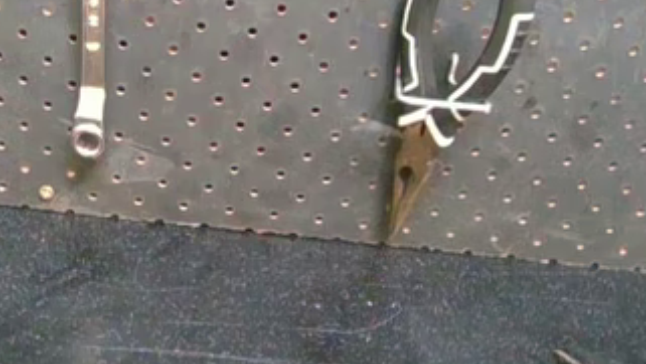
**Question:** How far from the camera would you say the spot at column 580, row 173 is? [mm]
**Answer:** 390 mm

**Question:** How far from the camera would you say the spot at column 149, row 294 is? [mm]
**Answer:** 322 mm

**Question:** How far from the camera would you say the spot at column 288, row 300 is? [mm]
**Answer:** 341 mm

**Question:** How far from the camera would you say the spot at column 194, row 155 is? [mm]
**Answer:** 357 mm

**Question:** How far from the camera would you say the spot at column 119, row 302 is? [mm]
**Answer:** 314 mm

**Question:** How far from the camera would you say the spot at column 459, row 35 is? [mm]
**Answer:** 344 mm

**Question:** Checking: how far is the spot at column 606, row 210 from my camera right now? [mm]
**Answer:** 402 mm

